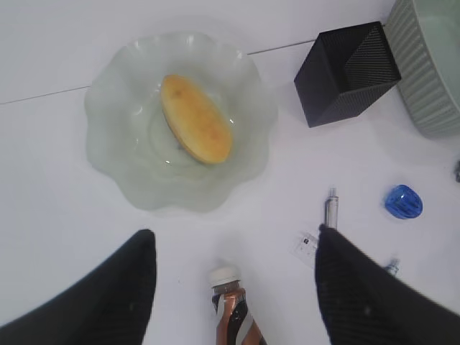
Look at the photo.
The correct sideways move for the gripper to line up with the bread is to the left.
In this shot, the vertical image direction of the bread with respect to the bottle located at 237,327 is up.
The vertical direction in the picture that takes the bread to the white cap located at 226,274 is down.
